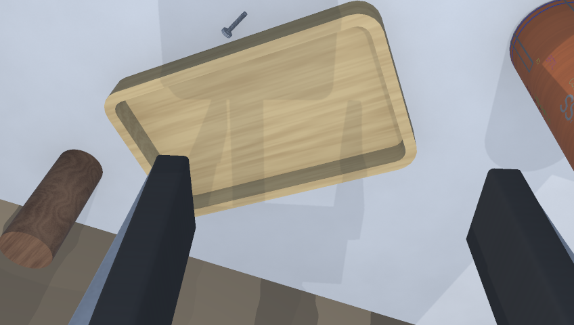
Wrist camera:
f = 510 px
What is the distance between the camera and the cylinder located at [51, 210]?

13.5 inches or so.

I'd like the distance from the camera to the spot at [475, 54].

Estimated at 12.5 inches.

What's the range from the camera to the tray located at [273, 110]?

Maybe 13.8 inches.

